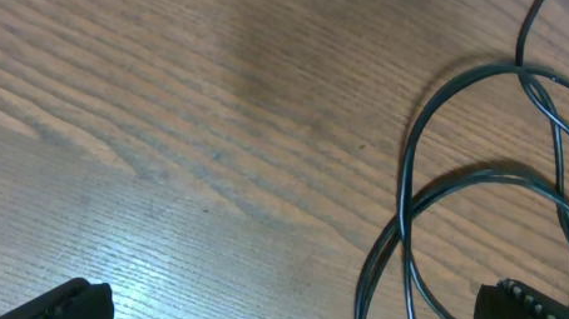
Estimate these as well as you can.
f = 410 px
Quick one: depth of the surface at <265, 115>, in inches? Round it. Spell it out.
Ten inches

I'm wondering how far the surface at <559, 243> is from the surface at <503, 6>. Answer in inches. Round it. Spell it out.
Seven inches

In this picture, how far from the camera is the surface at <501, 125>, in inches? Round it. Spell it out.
Eleven inches

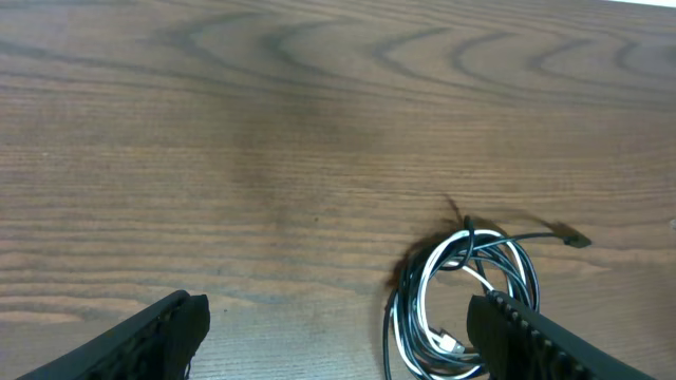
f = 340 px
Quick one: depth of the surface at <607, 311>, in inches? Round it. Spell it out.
Fourteen inches

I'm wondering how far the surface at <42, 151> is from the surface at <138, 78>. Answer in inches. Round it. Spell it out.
Four inches

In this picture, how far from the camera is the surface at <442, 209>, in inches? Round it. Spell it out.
Fourteen inches

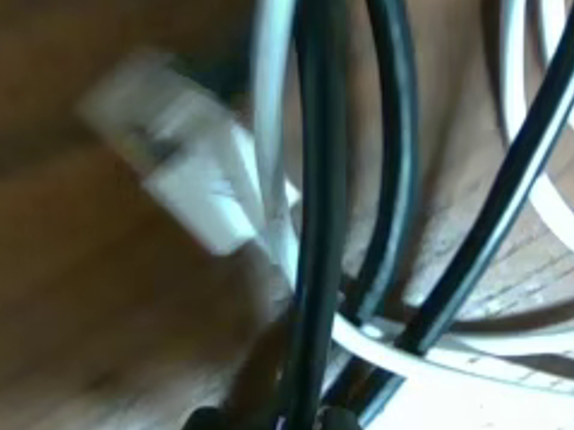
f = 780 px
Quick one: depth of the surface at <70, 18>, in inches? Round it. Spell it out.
Four inches

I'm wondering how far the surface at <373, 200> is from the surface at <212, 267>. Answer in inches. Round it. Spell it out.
One inch

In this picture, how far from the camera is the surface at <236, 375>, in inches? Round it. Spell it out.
Four inches

